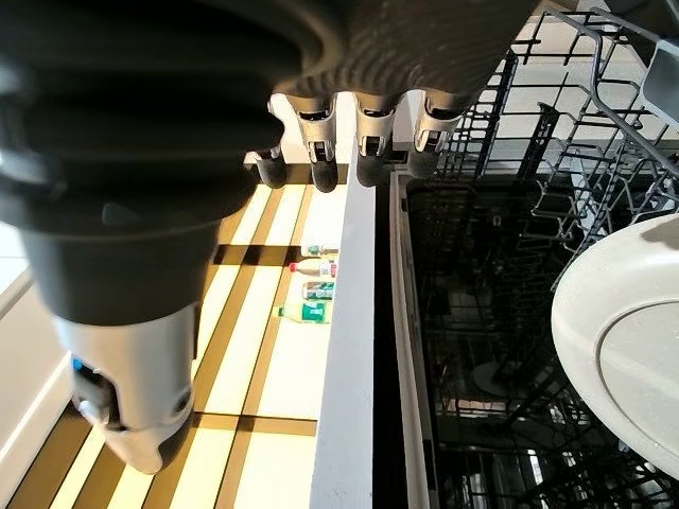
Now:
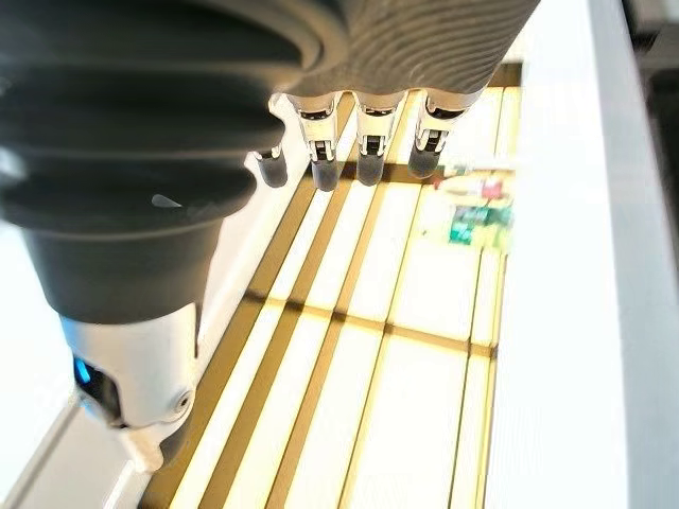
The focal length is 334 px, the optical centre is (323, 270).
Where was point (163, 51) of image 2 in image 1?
on the gripper
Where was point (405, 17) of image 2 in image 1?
moved
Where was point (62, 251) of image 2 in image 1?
on the gripper
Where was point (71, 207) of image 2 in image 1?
on the gripper
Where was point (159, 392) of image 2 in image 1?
on the gripper
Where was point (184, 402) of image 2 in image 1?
on the gripper
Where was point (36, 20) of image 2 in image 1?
on the gripper
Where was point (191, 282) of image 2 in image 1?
on the gripper
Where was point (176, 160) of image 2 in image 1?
on the gripper
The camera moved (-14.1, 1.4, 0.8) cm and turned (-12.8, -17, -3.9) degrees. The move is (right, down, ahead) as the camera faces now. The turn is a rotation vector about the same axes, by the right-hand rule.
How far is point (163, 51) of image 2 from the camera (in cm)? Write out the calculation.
Match in image 1: it moves with the camera, so can't triangulate
Estimated depth ≈ 5.1 cm
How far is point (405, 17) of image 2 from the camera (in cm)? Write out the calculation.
Match in image 1: it moved, so can't triangulate
Estimated depth ≈ 7.4 cm
